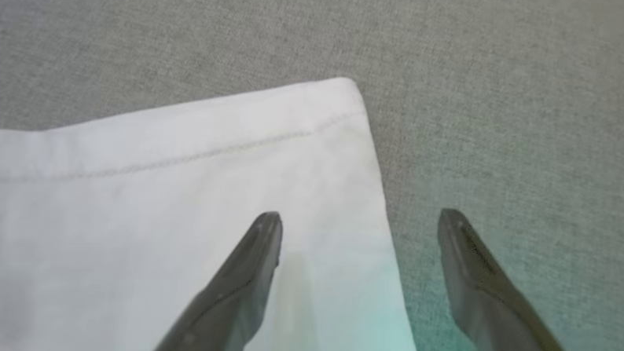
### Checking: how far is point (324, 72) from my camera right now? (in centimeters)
about 14.0 centimeters

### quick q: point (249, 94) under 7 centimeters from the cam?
no

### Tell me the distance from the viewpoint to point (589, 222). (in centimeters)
about 11.4 centimeters

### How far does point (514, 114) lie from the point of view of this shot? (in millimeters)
about 131 millimeters

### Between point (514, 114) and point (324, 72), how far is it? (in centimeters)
about 6.9 centimeters

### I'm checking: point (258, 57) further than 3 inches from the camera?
yes

